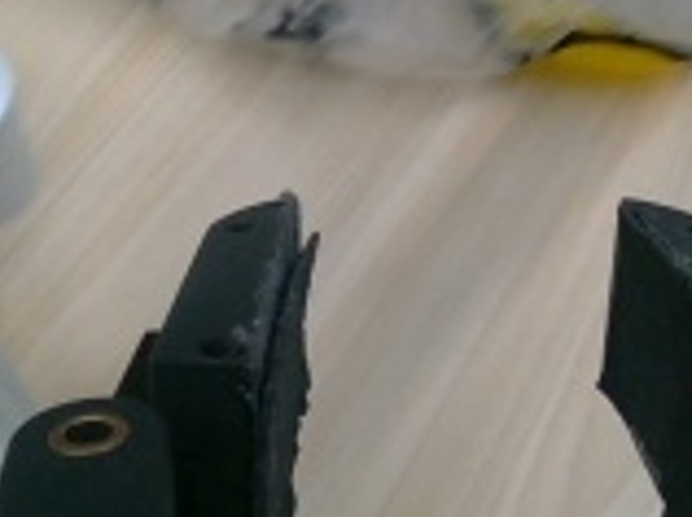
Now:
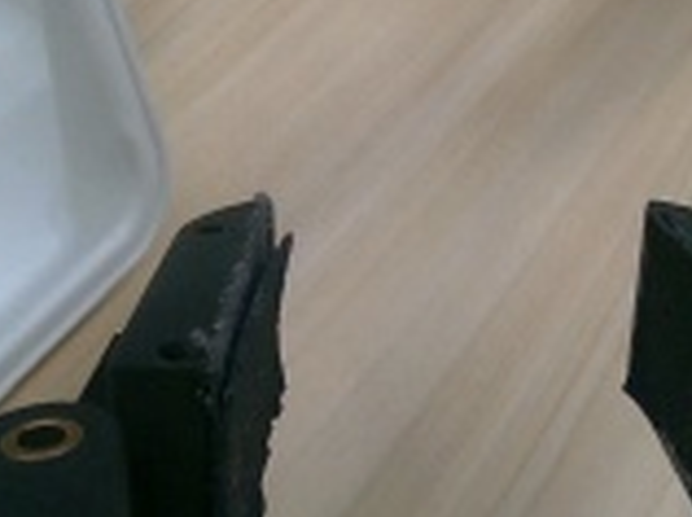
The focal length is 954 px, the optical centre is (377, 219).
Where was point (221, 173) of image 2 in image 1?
[107, 373]
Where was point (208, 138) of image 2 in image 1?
[93, 334]
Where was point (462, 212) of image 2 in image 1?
[350, 395]
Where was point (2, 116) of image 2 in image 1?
out of view
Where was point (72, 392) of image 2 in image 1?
out of view
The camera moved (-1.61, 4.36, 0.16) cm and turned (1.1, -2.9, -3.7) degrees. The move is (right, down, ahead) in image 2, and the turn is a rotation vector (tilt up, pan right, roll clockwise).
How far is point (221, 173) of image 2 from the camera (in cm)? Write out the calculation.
Match in image 1: (107, 373)
Lens distortion: small
Without the rotation = (107, 373) rotated by (-1.1, 2.9, 3.7) degrees = (148, 374)
Disparity in y = 374 - 173 = 201 px
Pixels from centre = 374 - 219 = 155 px
Depth = (focal length * move down - pixels from centre * move ahead) / disparity = (954 * 4.36 - 155 * 0.16) / 201 = (4159.44 - 24.8) / 201 = 4134.64 / 201 = 20.6 cm
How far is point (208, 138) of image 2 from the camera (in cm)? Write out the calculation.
Match in image 1: (93, 334)
Lens distortion: small
Without the rotation = (93, 334) rotated by (-1.1, 2.9, 3.7) degrees = (137, 334)
Disparity in y = 334 - 138 = 196 px
Pixels from centre = 334 - 219 = 115 px
Depth = (focal length * move down - pixels from centre * move ahead) / disparity = (954 * 4.36 - 115 * 0.16) / 196 = (4159.44 - 18.4) / 196 = 4141.04 / 196 = 21.1 cm
